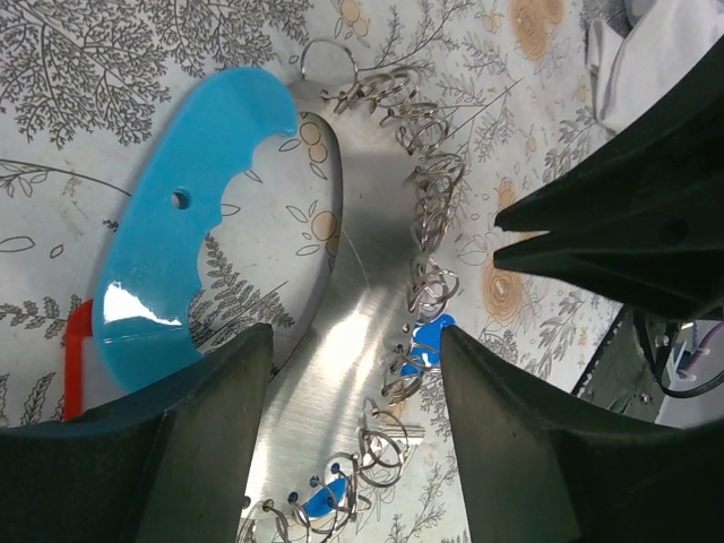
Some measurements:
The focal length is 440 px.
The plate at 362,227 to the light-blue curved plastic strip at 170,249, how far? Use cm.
The estimated distance from the light-blue curved plastic strip at 170,249 to the plate at 362,227 is 8.1 cm.
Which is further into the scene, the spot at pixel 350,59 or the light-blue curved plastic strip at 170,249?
Given the spot at pixel 350,59 and the light-blue curved plastic strip at 170,249, the farther one from the lens is the spot at pixel 350,59.
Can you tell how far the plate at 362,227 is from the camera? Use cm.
Seen from the camera, the plate at 362,227 lies at a depth of 18.8 cm.
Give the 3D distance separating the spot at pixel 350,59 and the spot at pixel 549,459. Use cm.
The straight-line distance between the spot at pixel 350,59 and the spot at pixel 549,459 is 17.2 cm.
